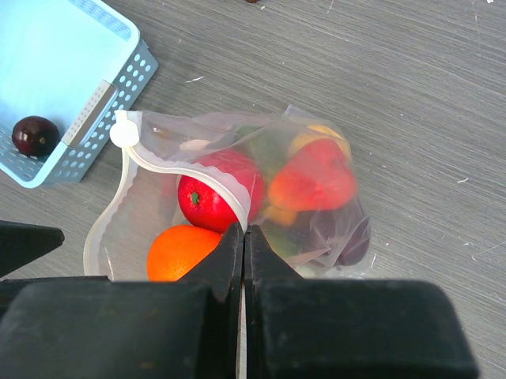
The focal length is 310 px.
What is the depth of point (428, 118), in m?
0.358
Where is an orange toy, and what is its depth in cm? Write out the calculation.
Location: (183, 245)
Opposite edges: (148, 276), (202, 228)
Apparent size = √((202 − 148)² + (276 − 228)²) = 72 px
Real size ≈ 6.1 cm
Depth = focal length × real size / apparent size = 310 × 6.1 / 72 = 26.3 cm
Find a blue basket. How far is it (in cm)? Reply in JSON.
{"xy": [62, 46], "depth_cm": 41.6}
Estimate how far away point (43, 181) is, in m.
0.327
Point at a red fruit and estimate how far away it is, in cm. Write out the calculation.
Location: (35, 136)
Opposite edges: (32, 155), (39, 117)
Apparent size = √((39 − 32)² + (155 − 117)²) = 39 px
Real size ≈ 4.8 cm
Depth = focal length × real size / apparent size = 310 × 4.8 / 39 = 38.2 cm
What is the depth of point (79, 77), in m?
0.412
